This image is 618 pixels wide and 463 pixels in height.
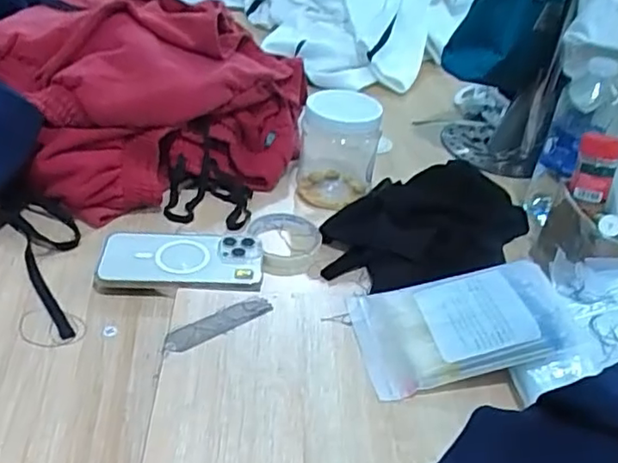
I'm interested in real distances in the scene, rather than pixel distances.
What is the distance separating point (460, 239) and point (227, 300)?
0.293 m

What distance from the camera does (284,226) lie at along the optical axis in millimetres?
721

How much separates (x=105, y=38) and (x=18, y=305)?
316mm

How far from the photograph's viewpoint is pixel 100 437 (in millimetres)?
475

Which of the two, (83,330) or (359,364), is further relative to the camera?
(83,330)

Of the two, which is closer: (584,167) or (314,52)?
(584,167)

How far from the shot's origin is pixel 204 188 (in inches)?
30.12

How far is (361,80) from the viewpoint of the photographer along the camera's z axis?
106.8 cm

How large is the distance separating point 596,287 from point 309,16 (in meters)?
0.839

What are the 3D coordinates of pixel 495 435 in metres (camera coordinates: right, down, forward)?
(0.123, 0.134, 0.406)

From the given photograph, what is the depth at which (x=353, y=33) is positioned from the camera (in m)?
1.097

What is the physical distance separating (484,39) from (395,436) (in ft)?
1.859

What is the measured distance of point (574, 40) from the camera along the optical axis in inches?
27.93

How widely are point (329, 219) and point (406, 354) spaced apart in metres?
0.260

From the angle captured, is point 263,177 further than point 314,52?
No

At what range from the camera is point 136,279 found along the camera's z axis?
60.3 centimetres

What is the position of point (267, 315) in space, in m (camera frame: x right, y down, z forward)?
(-0.037, 0.075, 0.546)

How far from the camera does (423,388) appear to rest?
1.596 ft

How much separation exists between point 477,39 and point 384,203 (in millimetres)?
274

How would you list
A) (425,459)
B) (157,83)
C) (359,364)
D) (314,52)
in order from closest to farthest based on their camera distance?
(425,459) → (359,364) → (157,83) → (314,52)

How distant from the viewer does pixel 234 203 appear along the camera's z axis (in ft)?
2.478

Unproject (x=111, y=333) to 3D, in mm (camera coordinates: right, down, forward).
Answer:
(-181, 93, 563)

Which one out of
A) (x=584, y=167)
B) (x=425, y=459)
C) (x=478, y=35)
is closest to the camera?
(x=425, y=459)
